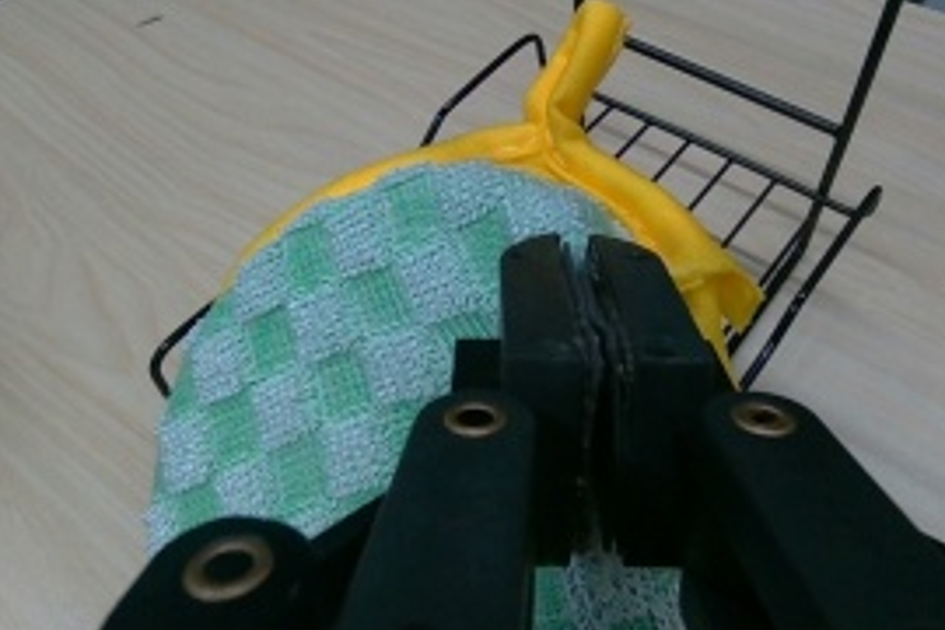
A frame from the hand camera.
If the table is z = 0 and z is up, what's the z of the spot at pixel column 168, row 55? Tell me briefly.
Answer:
Its height is 0.000 meters.
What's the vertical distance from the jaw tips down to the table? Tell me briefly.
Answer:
The drop is 0.151 meters.
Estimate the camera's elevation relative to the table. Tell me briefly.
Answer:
The camera is at 0.245 meters.
